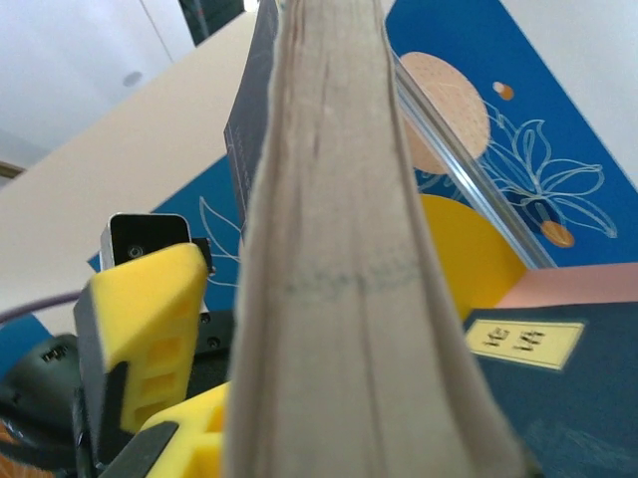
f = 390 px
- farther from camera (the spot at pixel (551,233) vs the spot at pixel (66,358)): the spot at pixel (551,233)
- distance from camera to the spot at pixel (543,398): 182 mm
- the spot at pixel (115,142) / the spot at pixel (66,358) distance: 566 mm
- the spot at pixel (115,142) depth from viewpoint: 695 mm
